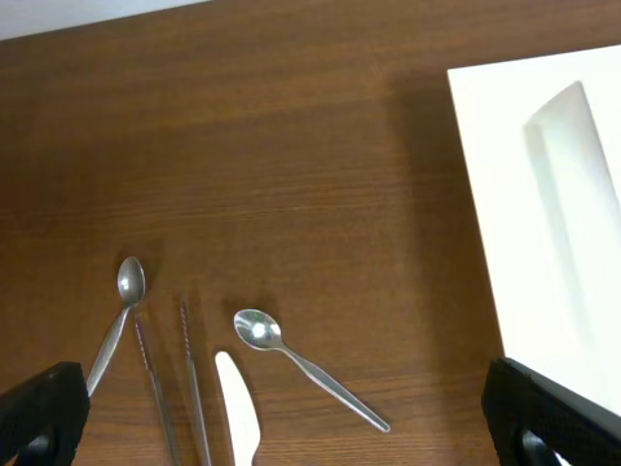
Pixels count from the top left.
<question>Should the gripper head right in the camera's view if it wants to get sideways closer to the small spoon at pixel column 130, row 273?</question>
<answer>no</answer>
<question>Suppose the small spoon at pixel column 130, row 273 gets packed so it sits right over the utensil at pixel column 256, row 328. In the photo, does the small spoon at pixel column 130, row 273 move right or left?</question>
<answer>right</answer>
